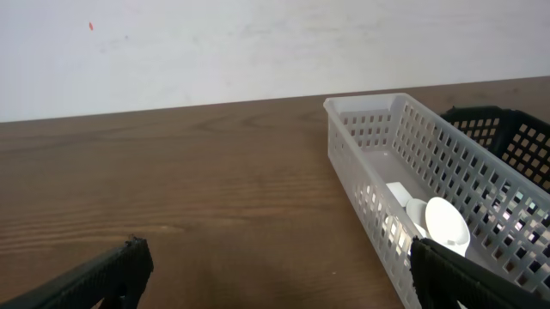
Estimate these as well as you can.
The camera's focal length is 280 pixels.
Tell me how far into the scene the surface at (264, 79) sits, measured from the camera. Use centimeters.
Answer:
57.9 centimeters
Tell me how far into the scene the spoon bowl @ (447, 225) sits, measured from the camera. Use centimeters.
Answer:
28.2 centimeters
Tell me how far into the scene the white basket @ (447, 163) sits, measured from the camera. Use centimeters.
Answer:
32.3 centimeters
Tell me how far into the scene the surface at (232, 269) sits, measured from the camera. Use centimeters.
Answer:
27.1 centimeters
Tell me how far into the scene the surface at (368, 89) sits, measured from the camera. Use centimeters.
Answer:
63.9 centimeters
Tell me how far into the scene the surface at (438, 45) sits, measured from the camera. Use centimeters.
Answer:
61.1 centimeters
